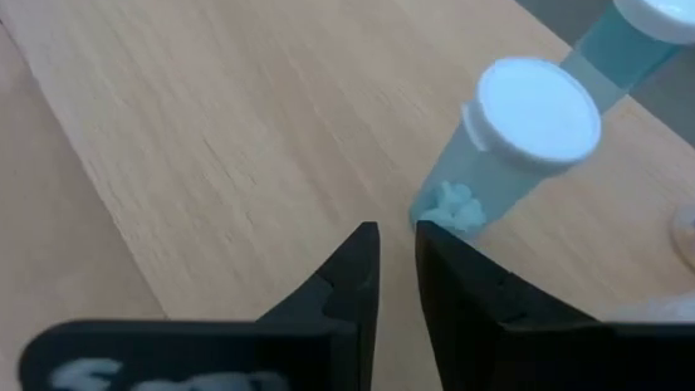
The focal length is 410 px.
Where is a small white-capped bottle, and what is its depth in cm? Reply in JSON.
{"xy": [662, 14], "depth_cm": 10.4}
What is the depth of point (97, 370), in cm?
3.6
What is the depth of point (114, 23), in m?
0.156
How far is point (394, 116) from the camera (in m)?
0.154
